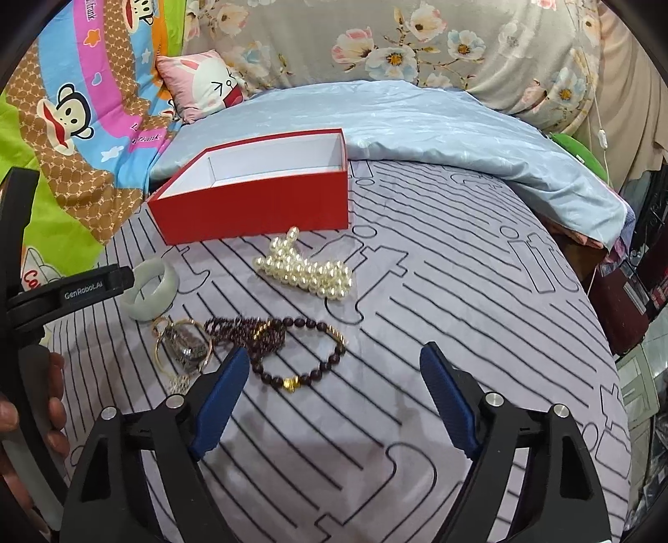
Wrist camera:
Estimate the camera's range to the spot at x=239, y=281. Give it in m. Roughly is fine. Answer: 0.23 metres
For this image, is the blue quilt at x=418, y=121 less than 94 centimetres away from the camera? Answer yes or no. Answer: yes
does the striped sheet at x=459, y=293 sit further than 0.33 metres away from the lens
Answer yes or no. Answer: no
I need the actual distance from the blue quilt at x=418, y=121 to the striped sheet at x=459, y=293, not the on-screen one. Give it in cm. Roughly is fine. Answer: 48 centimetres
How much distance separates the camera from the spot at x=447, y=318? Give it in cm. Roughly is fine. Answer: 19 centimetres
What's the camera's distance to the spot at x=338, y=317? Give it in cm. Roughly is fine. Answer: 20 centimetres
